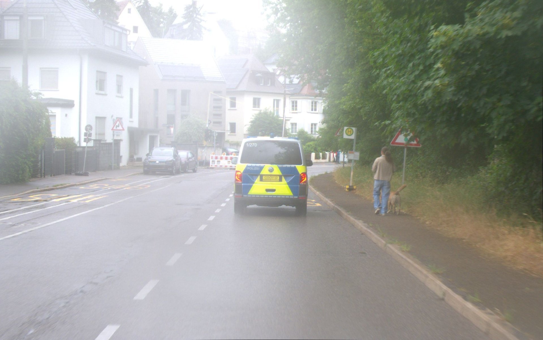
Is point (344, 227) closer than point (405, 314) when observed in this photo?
No

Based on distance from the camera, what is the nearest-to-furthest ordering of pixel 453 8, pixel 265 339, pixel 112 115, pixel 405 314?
pixel 265 339 < pixel 405 314 < pixel 453 8 < pixel 112 115

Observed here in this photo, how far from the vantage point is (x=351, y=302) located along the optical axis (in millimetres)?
10127

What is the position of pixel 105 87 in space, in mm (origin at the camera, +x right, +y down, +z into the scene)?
(-10574, -5046, 62413)

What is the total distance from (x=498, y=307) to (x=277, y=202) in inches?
562

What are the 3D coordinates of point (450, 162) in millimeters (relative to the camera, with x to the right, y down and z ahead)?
(5593, -118, 29885)

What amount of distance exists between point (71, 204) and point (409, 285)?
16.9 metres

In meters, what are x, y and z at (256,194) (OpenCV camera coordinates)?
(-0.32, 0.67, 23.35)

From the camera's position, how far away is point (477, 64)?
41.7 feet

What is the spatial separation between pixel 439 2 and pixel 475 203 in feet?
21.5

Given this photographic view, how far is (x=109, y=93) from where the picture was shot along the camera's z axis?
62914 mm

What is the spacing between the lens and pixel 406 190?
90.3 ft

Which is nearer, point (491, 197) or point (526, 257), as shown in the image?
point (526, 257)

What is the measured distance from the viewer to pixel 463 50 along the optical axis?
12.5 meters

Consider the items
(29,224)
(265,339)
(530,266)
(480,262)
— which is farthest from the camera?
(29,224)

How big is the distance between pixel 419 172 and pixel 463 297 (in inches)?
804

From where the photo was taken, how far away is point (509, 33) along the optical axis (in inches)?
484

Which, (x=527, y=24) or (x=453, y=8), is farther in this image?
(x=453, y=8)

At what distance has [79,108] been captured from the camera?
6011cm

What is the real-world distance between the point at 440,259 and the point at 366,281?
1704 millimetres

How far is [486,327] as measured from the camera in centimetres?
846

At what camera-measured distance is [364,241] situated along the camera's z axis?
57.6ft

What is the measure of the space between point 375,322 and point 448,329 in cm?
68
